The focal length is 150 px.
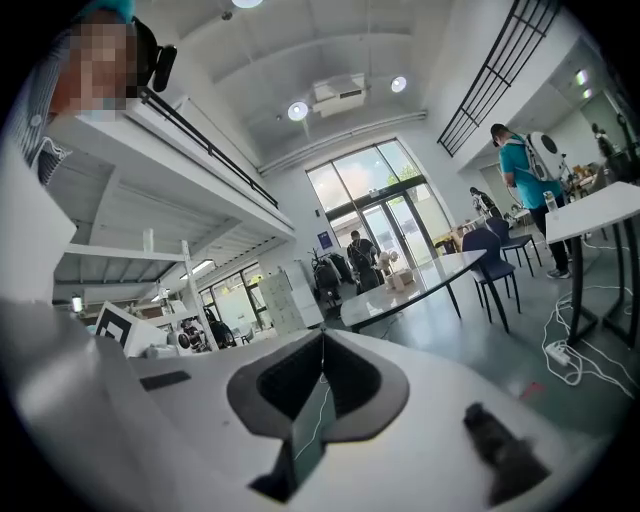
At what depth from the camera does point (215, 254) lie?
364.7 centimetres

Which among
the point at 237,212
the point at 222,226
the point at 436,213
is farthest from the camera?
the point at 436,213

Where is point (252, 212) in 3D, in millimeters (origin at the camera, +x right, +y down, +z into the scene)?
(-1185, -723, 2372)

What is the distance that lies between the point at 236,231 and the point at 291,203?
2089 millimetres

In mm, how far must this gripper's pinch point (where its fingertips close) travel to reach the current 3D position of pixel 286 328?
4358

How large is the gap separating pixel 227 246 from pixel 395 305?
4056 mm

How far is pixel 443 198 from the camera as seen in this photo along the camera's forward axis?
393.2cm

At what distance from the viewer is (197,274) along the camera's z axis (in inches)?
170.97

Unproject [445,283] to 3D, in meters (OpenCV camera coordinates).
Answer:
(0.764, 0.176, 0.782)

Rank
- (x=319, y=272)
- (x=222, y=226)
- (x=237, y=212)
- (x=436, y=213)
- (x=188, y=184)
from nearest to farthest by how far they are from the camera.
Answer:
(x=188, y=184), (x=237, y=212), (x=222, y=226), (x=319, y=272), (x=436, y=213)

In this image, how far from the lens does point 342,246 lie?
4591 millimetres

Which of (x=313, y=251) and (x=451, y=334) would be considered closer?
(x=451, y=334)

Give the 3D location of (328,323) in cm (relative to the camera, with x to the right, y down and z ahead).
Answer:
(14.2, 166.7, 350.1)

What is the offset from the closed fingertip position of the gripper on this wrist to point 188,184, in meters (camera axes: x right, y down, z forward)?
(-1.419, -0.806, 1.100)

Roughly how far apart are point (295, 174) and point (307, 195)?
3.126 feet

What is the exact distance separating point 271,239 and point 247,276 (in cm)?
169.5

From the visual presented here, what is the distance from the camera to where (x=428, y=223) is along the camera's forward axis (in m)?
4.294

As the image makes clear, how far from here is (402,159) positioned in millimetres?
4625

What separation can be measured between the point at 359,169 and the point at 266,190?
3279 mm

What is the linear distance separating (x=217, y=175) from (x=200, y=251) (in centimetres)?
187.5

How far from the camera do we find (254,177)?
4014 mm

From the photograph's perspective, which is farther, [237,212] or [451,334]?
[237,212]

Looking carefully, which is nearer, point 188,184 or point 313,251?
point 188,184

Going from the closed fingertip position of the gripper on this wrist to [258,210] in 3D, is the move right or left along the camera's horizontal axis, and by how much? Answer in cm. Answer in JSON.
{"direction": "left", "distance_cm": 119.7}

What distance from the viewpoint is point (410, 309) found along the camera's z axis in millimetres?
2405

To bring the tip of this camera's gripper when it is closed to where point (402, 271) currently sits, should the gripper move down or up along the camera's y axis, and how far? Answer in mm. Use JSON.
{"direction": "down", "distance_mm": 79}

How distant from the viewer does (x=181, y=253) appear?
97.7 centimetres
